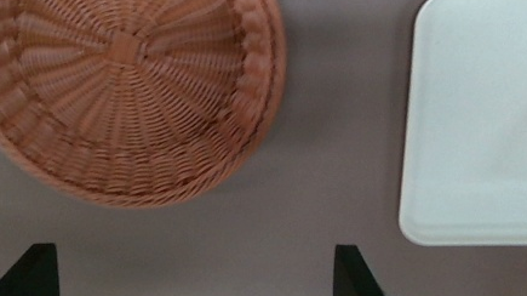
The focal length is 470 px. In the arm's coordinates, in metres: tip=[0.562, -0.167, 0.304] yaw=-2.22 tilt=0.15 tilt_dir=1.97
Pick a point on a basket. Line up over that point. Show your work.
Basket: at (119, 35)
Going straight down, the gripper lands at: (242, 66)
Offset right in the image ≈ -0.115 m
Offset up in the image ≈ 0.029 m
Image right, in the arm's axes = (cos(yaw), sin(yaw)) = (cos(-2.22), sin(-2.22)) = (-0.605, -0.797)
Image up, in the arm's axes = (-sin(yaw), cos(yaw)) = (0.797, -0.605)
Move = offset right * image right + offset up * image up = -0.115 * (-0.605, -0.797) + 0.029 * (0.797, -0.605) = (0.093, 0.074) m
Target = tip + move = (0.562, -0.167) + (0.093, 0.074) = (0.655, -0.093) m
Length of the move = sqrt(0.093^2 + 0.074^2) = 0.119 m
Lined up already (within 0.02 m)? 0.119 >= 0.02, so no
